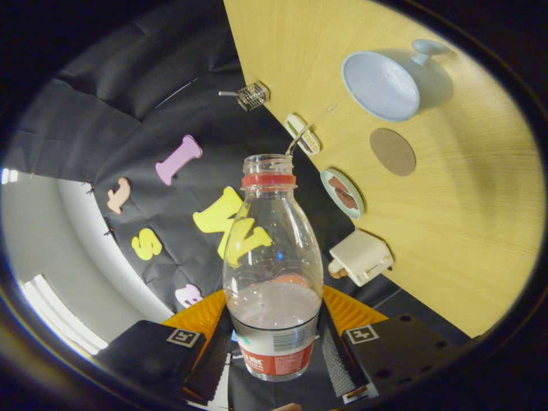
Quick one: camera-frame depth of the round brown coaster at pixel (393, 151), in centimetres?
It's roughly 25.7 cm from the lens.
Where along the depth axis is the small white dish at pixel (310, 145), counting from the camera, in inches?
Maybe 20.2 in.
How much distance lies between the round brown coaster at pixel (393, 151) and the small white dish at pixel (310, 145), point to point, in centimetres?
About 29.1 cm, straight-line.
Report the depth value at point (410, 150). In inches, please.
Approximately 8.5 in.
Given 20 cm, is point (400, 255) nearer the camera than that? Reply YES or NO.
NO.
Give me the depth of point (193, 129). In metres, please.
Close to 0.808 m.
